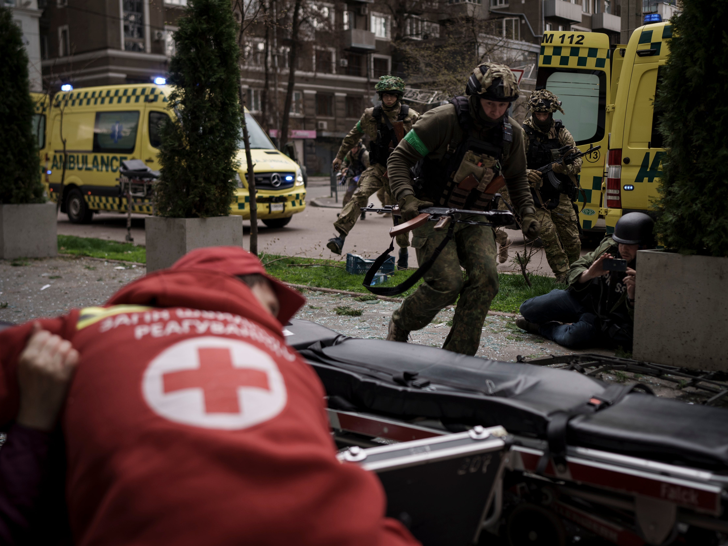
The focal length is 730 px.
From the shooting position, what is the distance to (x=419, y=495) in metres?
2.01

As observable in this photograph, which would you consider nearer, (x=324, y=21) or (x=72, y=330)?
(x=72, y=330)

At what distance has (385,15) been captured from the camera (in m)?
54.2

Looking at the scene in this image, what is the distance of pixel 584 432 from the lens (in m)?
2.09

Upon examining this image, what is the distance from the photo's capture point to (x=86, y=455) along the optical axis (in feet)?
4.32

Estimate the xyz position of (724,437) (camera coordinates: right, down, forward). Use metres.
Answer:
(0.97, 0.44, 1.95)

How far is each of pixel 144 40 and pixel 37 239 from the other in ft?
111

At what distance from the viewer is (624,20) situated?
1560cm

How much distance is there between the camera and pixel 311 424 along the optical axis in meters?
1.42

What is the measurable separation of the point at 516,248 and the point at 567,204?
3708 millimetres

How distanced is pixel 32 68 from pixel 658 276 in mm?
34145

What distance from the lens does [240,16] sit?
50.8 ft

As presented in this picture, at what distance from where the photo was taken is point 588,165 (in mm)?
9923

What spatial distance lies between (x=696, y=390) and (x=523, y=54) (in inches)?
994

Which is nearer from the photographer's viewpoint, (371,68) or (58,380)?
(58,380)

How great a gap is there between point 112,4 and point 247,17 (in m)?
31.8

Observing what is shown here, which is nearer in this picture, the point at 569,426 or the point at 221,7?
the point at 569,426

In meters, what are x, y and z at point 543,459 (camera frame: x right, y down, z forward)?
(0.52, 0.54, 2.10)

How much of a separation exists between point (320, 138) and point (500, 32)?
70.6 feet

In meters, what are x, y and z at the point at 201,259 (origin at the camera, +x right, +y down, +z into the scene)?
(-0.40, -0.03, 1.80)

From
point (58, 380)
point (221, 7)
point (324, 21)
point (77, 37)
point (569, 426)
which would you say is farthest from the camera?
point (77, 37)

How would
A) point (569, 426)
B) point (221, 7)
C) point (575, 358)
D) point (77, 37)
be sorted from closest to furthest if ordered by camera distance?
point (569, 426) → point (575, 358) → point (221, 7) → point (77, 37)

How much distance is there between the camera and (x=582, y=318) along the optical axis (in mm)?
5219
